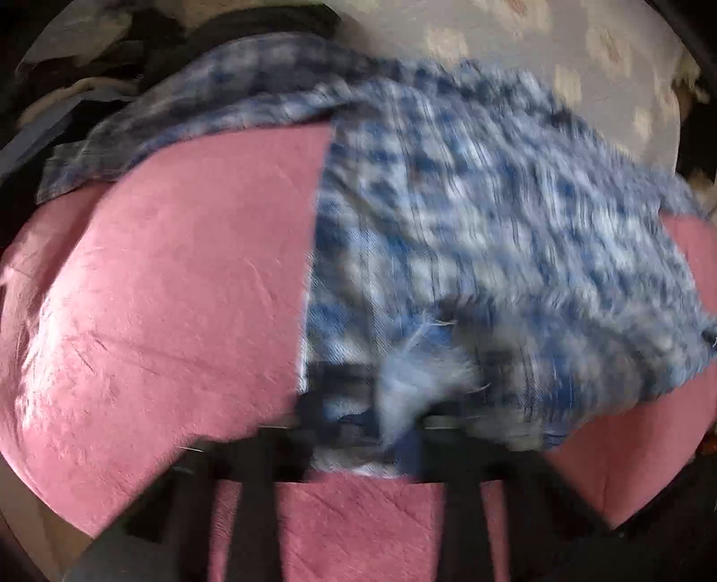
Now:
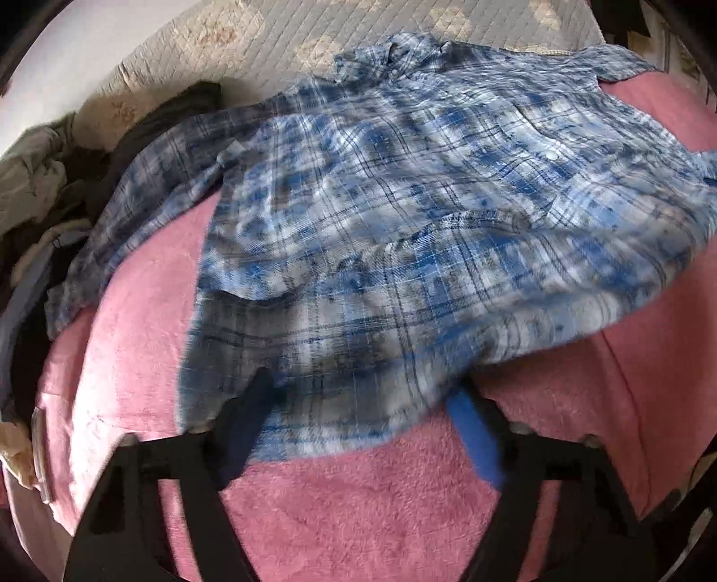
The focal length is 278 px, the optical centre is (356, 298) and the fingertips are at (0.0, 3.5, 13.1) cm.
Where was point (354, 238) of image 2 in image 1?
[494, 263]
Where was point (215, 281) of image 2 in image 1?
[341, 232]
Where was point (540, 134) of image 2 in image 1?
[615, 238]
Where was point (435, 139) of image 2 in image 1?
[545, 197]
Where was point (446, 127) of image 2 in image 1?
[556, 193]
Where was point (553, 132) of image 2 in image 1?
[623, 241]
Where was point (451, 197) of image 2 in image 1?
[552, 261]
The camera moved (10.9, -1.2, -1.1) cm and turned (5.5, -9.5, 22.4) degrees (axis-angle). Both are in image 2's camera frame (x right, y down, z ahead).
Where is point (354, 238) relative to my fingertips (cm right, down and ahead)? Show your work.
Match in image 1: (494, 263)
Lens distortion: small
Without the rotation = (494, 263) rotated by (-5.5, 9.5, -22.4) degrees = (531, 224)
Shift in x = 531 - 354 = 177 px
Pixels from centre = 531 - 356 = 175 px
Depth = (focal length · move right - pixels from centre · move ahead) / shift = (278 · 10.9 - 175 · (-1.1)) / 177 = (3030.2 - (-192.5)) / 177 = 3222.7 / 177 = 18.2 cm
Right of the camera = (x - centre x) · depth / focal length = (354 - 356) · 18.2 / 278 = -0.1 cm
Down from the camera = (y - centre y) · depth / focal length = (238 - 298) · 18.2 / 278 = -3.9 cm
From the fingertips = (right, down, depth) - fingertips = (-0.1, -3.9, 18.2) - (0.0, 3.5, 13.1) = (-0.1, -7.4, 5.1) cm
Between the fingers? no
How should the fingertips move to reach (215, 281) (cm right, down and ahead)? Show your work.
Match in image 1: (341, 232)
Lens distortion: too large to triangulate
Depth by eye ≈ 18.8 cm
Right of the camera ≈ -10.5 cm
Down from the camera ≈ -1.3 cm
From the fingertips = (right, down, depth) - fingertips = (-10.5, -1.3, 18.8) - (0.0, 3.5, 13.1) = (-10.5, -4.8, 5.7) cm
Between the fingers? no
